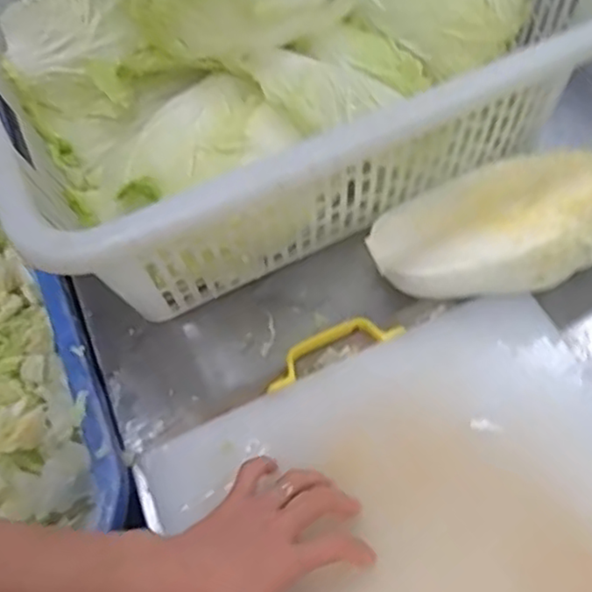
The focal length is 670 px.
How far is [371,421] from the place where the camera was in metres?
0.522

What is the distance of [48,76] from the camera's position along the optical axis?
64.6 centimetres

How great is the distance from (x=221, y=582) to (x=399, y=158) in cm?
34.1

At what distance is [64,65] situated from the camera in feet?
2.124

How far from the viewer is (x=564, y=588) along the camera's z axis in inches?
18.45

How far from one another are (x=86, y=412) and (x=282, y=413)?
0.512 feet

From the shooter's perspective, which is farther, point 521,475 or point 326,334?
point 326,334

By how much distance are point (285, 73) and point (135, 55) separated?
15.3 cm

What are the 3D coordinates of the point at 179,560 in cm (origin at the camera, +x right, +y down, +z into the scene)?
(-7.1, 16.2, 42.2)

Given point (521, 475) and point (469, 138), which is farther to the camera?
point (469, 138)

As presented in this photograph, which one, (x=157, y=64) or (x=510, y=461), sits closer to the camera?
(x=510, y=461)

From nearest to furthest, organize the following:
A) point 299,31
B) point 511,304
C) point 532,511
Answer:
1. point 532,511
2. point 511,304
3. point 299,31

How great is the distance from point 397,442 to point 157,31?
422 millimetres

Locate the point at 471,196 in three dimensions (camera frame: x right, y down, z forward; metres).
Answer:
(0.160, -0.091, 0.596)

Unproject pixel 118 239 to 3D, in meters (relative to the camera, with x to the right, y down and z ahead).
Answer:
(-0.115, -0.037, 0.452)

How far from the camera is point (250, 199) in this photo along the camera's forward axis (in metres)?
0.480

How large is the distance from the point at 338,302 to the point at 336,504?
0.669 ft

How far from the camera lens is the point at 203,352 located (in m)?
0.600

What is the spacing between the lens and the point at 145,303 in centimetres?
58.9

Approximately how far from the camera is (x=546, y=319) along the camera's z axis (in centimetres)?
55.2

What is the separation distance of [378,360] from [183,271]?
174mm

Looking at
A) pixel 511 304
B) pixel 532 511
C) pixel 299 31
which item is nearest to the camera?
pixel 532 511

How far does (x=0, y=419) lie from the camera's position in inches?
25.28
